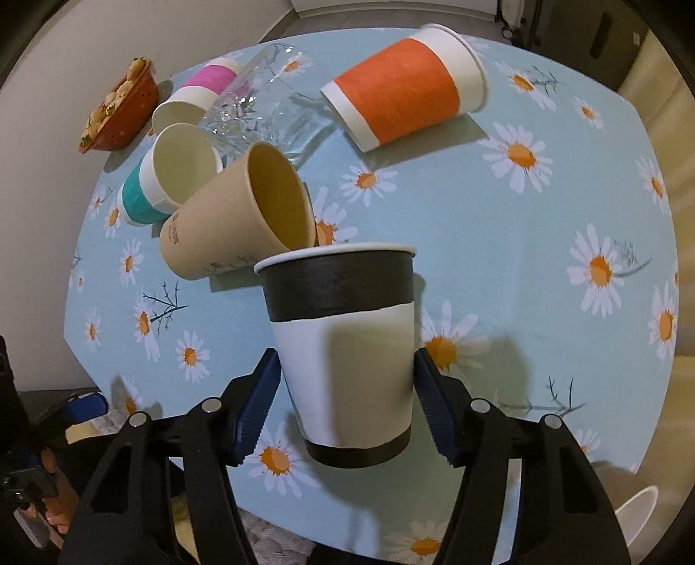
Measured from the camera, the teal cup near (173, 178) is 145 mm away.
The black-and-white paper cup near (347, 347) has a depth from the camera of 90 mm.
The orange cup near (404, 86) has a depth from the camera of 114 mm.
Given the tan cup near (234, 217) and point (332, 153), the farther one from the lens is point (332, 153).
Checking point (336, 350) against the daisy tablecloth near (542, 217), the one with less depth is point (336, 350).
